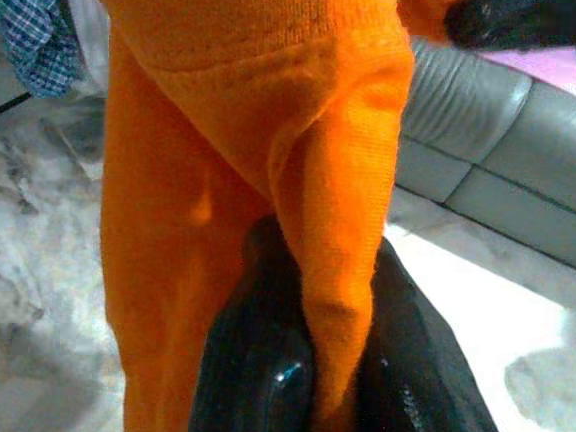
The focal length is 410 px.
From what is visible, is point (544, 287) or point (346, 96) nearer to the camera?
point (346, 96)

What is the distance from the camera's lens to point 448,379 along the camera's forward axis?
5.4cm

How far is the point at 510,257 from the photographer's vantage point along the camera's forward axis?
1.07 meters

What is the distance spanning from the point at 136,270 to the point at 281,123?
0.256 feet

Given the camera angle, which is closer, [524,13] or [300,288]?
[300,288]

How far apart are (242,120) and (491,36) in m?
0.10

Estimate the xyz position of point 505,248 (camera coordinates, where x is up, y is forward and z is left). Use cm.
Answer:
(-8.8, 109.3, -58.9)

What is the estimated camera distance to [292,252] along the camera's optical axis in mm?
65

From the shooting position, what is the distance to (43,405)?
0.72m

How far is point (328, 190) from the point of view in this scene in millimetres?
55

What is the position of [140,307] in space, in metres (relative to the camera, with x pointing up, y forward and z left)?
(-0.028, 0.122, 0.045)

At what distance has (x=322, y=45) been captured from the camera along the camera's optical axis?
0.177 ft

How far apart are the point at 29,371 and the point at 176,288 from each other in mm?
821

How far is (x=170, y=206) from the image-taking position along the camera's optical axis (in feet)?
0.34

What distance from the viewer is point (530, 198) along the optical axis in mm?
962

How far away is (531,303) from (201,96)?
1135 millimetres

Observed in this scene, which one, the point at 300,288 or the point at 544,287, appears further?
the point at 544,287

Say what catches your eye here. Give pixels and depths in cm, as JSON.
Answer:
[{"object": "orange shirt", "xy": [334, 272], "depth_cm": 5.4}]
